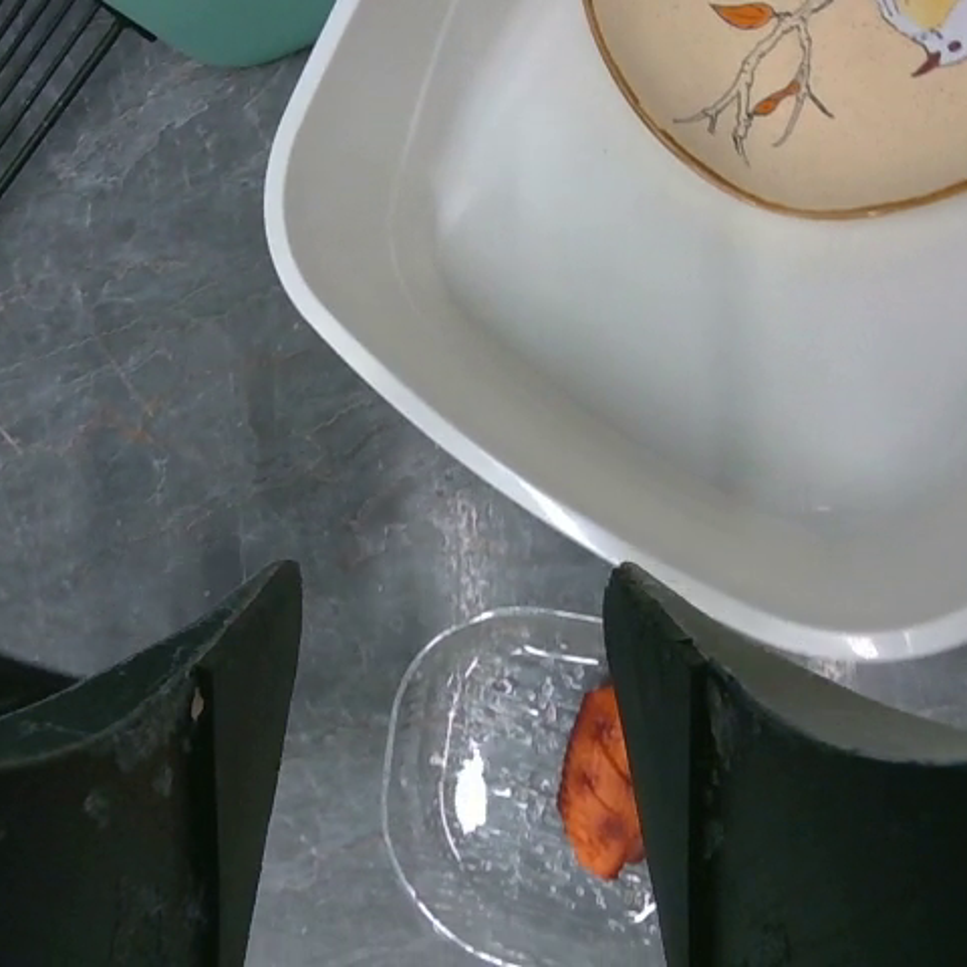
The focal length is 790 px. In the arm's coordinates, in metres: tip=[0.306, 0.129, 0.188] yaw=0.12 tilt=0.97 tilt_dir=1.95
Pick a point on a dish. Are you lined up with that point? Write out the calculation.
Dish: pixel (831, 424)
Where the gripper would land if it went straight down: (607, 543)
Error right in the picture ~ 0.082 m
Error up in the picture ~ 0.045 m
Picture right, in the arm's axes = (cos(yaw), sin(yaw)) = (cos(0.12), sin(0.12)) = (0.993, 0.120)
Picture up, in the arm's axes = (-sin(yaw), cos(yaw)) = (-0.120, 0.993)
Move = error right * picture right + error up * picture up = 0.082 * (0.993, 0.120) + 0.045 * (-0.120, 0.993) = (0.076, 0.055) m
Target = tip + move = (0.306, 0.129) + (0.076, 0.055) = (0.382, 0.184) m
Distance to move = sqrt(0.076**2 + 0.055**2) = 0.094 m
Lined up (within 0.02 m)? 0.094 >= 0.02, so no
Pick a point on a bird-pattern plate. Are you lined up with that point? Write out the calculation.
Bird-pattern plate: pixel (839, 109)
Where the gripper would land if it went straight down: (607, 543)
Error right in the picture ~ 0.087 m
Error up in the picture ~ 0.153 m
Picture right, in the arm's axes = (cos(yaw), sin(yaw)) = (cos(0.12), sin(0.12)) = (0.993, 0.120)
Picture up, in the arm's axes = (-sin(yaw), cos(yaw)) = (-0.120, 0.993)
Move = error right * picture right + error up * picture up = 0.087 * (0.993, 0.120) + 0.153 * (-0.120, 0.993) = (0.068, 0.162) m
Target = tip + move = (0.306, 0.129) + (0.068, 0.162) = (0.374, 0.291) m
Distance to move = sqrt(0.068**2 + 0.162**2) = 0.176 m
Lined up (within 0.02 m)? 0.176 >= 0.02, so no
